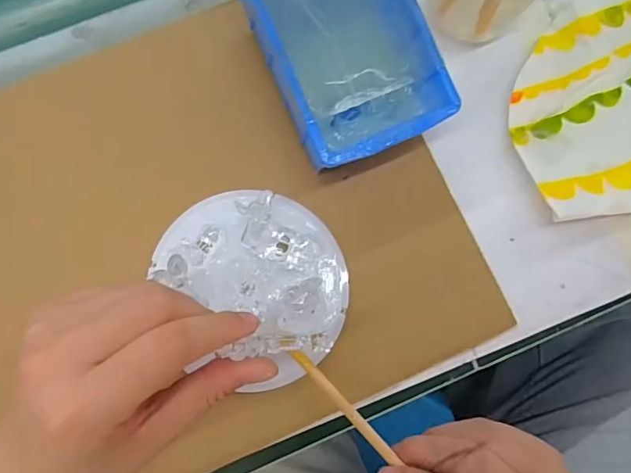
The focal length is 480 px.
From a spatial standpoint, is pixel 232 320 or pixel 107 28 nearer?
pixel 232 320

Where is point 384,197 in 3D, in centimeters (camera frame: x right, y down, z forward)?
(4.5, -2.6, 33.9)

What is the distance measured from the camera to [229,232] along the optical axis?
1.025 feet

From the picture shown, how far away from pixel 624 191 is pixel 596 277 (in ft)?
0.210

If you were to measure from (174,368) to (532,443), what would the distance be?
0.179 metres

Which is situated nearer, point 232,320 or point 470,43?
point 232,320

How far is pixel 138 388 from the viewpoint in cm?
15.6

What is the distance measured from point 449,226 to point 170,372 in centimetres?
23.3

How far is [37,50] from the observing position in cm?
33.8

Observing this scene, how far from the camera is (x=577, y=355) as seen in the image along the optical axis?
510 millimetres

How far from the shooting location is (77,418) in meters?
0.148

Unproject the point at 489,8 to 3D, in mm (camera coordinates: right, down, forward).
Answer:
(118, -157, 351)

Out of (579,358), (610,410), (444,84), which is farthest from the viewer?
(579,358)

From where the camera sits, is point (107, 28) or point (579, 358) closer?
point (107, 28)

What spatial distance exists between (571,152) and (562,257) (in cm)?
7.5

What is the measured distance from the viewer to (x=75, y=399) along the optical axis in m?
0.150

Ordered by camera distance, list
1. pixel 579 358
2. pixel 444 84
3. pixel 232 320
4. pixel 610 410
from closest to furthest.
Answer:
pixel 232 320, pixel 444 84, pixel 610 410, pixel 579 358

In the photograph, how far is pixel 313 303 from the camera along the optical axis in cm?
31.2

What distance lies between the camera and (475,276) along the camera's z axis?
1.119ft

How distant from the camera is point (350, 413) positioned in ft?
0.870

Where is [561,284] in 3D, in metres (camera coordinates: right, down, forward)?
(0.171, 0.035, 0.356)

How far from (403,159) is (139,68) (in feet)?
0.645

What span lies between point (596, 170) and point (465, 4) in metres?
0.149
